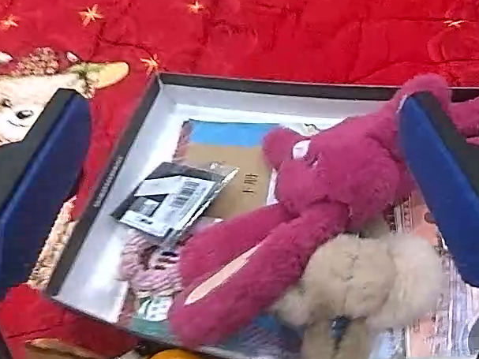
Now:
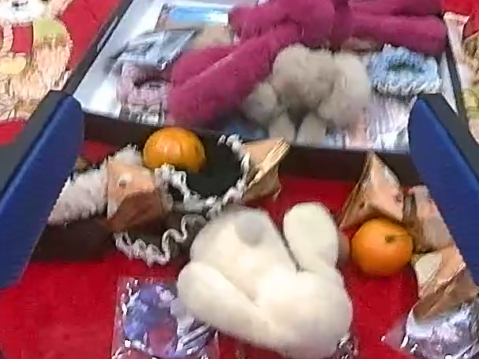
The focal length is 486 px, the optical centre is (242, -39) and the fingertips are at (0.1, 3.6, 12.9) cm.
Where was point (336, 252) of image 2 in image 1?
out of view
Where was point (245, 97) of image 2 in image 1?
[270, 306]
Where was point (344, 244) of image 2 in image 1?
out of view
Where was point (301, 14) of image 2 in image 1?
[345, 193]
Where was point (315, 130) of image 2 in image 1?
[362, 340]
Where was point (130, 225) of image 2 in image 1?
out of view
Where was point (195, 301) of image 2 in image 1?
out of view
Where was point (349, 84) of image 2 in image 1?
[410, 288]
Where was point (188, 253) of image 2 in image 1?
out of view
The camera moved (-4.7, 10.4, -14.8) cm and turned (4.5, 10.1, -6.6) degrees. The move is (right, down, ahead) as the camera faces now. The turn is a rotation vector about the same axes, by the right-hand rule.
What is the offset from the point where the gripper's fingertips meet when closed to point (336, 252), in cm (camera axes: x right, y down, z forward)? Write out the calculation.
In image 1: out of view, so can't triangulate
Estimated depth ~ 24.2 cm
Right of the camera ~ 5.5 cm
Down from the camera ~ 16.9 cm
Offset = (right, down, depth) - fingertips = (5.5, 16.9, 24.2) - (0.1, 3.6, 12.9) = (5.4, 13.3, 11.3) cm
If I closed now, would that point be between the fingertips? no
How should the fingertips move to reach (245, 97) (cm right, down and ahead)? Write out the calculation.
In image 1: (270, 306)
Lens distortion: too large to triangulate
Estimated depth ~ 34.4 cm
Right of the camera ~ 0.2 cm
Down from the camera ~ 9.9 cm
Offset = (right, down, depth) - fingertips = (0.2, 9.9, 34.4) - (0.1, 3.6, 12.9) = (0.1, 6.3, 21.5) cm
If I closed now, would that point be between the fingertips? no
